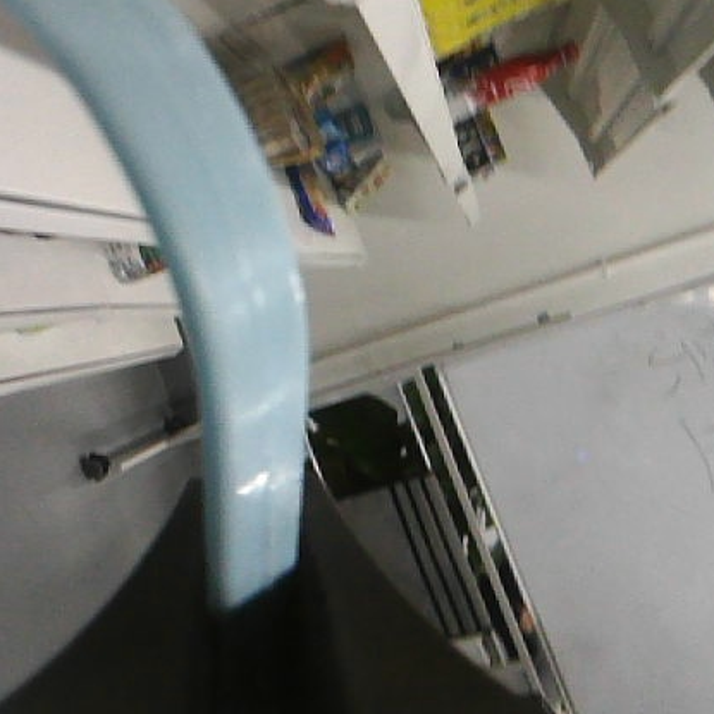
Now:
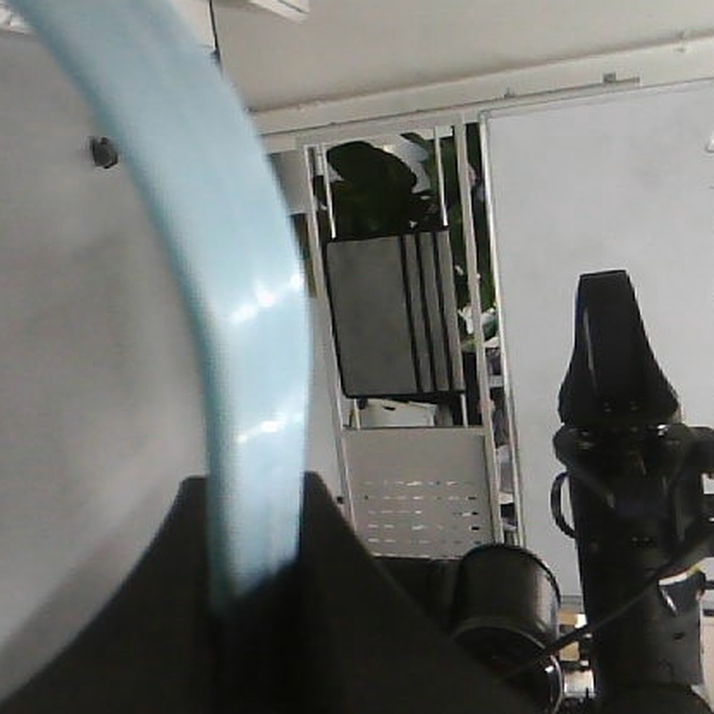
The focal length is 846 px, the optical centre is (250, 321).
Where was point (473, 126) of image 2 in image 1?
[433, 377]
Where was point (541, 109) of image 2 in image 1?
[489, 351]
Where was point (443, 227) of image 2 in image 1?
[428, 473]
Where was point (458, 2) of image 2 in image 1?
[393, 261]
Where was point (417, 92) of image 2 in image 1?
[375, 344]
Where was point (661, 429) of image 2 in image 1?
moved
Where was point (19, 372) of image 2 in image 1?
out of view
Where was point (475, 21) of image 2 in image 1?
[412, 275]
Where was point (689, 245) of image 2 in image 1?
[663, 452]
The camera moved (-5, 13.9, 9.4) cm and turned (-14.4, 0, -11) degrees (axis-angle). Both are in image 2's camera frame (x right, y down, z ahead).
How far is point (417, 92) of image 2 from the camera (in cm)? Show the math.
Same point in image 1: (375, 344)
Lens distortion: small
Corrected for the turn = (375, 344) rotated by (14.4, 0, 11) degrees = (392, 154)
Parallax in y = 154 − 92 = 62 px
Pixels from centre = 154 − 321 = -167 px
Depth = (focal length × move down − pixels from centre × move ahead) / parallax = (846 × 13.9 − (-167) × 9.4) / 62 = (11759.4 − (-1569.8)) / 62 = 13329.2 / 62 = 215.0 cm
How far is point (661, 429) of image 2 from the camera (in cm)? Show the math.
Same point in image 1: it moved, so can't triangulate
Depth by eye ≈ 40.6 cm
